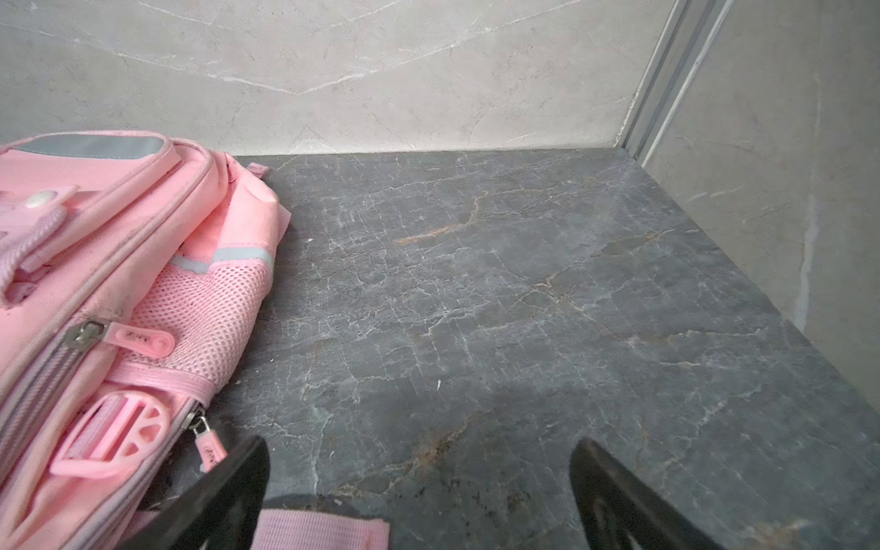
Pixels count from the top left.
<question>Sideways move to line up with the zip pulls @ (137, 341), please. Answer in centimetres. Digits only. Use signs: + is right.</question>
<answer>-15</answer>
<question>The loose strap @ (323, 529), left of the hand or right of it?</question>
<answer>left</answer>
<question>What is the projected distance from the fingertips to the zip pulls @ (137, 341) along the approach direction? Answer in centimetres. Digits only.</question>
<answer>7</answer>
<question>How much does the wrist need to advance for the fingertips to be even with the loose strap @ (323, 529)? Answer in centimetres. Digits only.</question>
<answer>2</answer>
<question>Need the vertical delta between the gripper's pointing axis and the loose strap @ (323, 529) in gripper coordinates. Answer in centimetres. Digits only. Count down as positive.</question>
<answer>8</answer>
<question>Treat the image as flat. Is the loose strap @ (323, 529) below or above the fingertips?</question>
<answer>below</answer>
